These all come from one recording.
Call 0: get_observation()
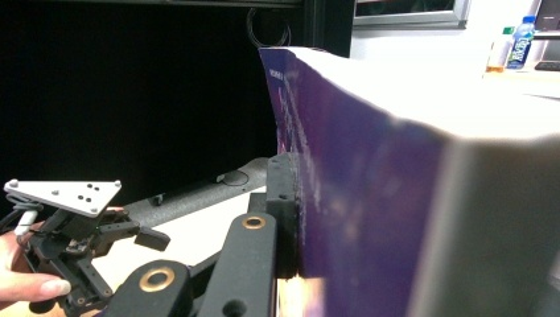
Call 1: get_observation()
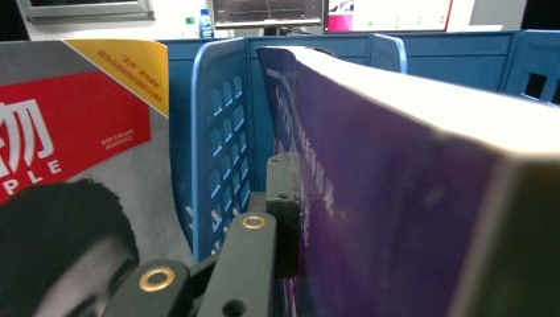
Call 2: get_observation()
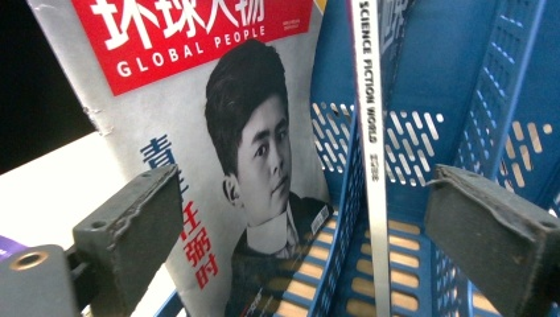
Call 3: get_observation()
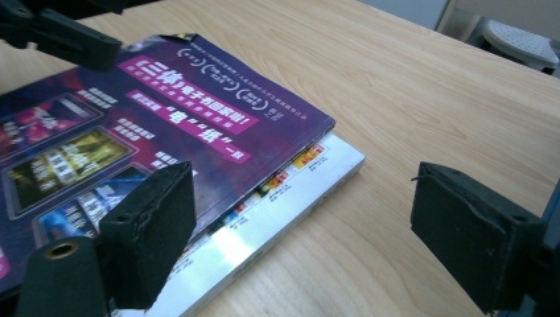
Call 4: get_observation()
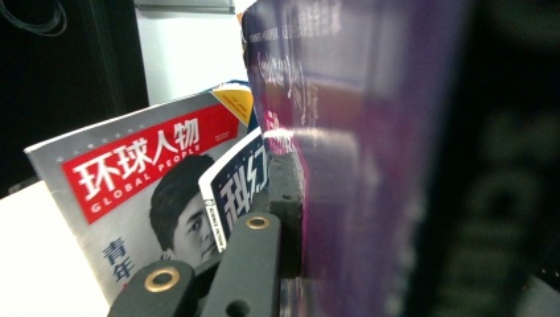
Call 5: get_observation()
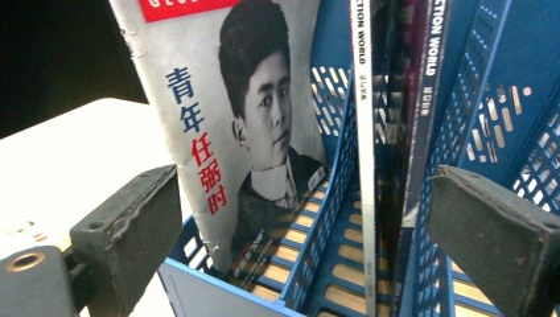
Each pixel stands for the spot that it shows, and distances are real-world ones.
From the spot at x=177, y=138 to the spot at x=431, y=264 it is 0.6 ft.
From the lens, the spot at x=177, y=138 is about 0.5 ft away.
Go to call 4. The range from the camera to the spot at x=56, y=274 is 1.4 ft.
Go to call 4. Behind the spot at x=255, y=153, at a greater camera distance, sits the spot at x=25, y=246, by 0.7 ft.
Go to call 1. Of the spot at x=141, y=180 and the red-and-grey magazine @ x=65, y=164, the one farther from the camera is the spot at x=141, y=180.
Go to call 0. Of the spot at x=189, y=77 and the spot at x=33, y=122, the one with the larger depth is the spot at x=189, y=77.
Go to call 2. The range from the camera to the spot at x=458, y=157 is 0.8 ft.
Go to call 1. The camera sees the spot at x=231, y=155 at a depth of 0.6 ft.
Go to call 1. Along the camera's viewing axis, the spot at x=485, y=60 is 0.6 ft out.
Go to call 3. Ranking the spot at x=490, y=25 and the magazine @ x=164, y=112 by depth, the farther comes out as the spot at x=490, y=25.
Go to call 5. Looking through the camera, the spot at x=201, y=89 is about 0.6 ft away.
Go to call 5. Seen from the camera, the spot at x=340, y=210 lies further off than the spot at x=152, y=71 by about 0.6 ft.
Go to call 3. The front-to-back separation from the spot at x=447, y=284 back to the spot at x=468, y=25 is 4.6 ft.
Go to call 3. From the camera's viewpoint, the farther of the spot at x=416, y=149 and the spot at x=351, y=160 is the spot at x=416, y=149.
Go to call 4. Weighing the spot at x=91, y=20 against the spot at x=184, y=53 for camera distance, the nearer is the spot at x=91, y=20.
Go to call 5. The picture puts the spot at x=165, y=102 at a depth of 0.5 ft.
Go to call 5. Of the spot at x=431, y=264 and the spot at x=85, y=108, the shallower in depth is the spot at x=431, y=264.
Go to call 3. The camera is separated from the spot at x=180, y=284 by 0.5 ft.
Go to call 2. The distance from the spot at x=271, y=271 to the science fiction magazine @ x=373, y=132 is 0.6 ft.
